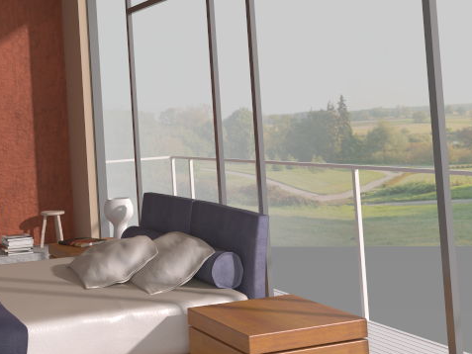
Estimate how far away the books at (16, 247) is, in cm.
834.8
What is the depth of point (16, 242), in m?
8.331
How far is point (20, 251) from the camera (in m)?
8.343
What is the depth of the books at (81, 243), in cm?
653.7
